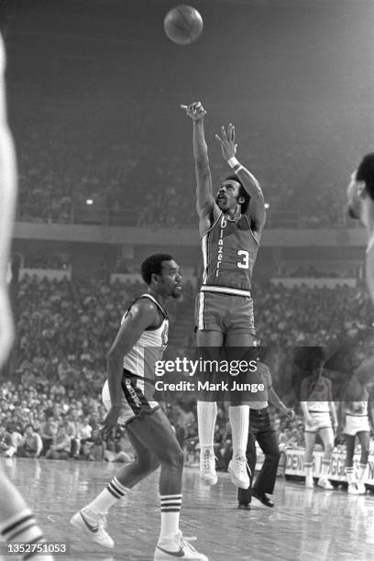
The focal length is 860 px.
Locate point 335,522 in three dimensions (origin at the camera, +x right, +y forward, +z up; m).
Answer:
(1.39, 8.12, -2.28)

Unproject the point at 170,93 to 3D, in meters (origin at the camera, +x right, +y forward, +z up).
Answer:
(-0.60, 32.47, 7.01)

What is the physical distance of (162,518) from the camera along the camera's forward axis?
572 centimetres

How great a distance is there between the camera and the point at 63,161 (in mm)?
32188

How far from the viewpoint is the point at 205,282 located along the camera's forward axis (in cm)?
709

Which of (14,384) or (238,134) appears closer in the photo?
(14,384)

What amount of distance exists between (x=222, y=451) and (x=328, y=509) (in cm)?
794

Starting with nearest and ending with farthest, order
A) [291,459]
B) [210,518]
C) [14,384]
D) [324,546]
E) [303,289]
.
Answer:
[324,546], [210,518], [291,459], [14,384], [303,289]

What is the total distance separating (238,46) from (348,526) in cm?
2588

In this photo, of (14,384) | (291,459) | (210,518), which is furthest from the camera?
(14,384)

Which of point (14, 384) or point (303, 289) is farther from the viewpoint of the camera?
point (303, 289)

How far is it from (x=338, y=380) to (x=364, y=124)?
661 inches

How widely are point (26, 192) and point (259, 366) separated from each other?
77.3ft

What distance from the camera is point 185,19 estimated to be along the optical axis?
404 inches

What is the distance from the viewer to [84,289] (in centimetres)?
2909

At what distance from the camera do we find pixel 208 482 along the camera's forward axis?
6.56 meters

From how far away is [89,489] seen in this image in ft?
36.3

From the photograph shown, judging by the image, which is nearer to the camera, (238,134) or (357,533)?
(357,533)

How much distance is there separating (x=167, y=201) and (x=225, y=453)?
1565cm

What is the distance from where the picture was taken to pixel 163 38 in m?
31.5

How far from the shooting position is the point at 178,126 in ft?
109

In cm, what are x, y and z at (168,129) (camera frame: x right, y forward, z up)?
(-72, 3306, 577)

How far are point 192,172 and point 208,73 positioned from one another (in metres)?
3.72
